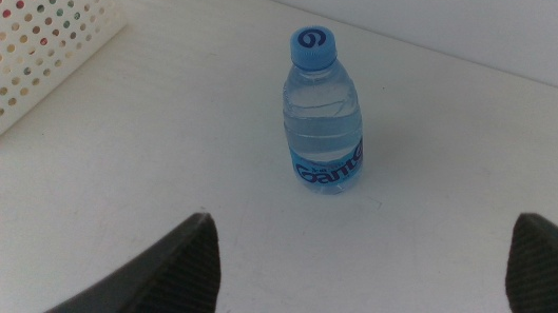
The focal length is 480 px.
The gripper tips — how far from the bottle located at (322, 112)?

24cm

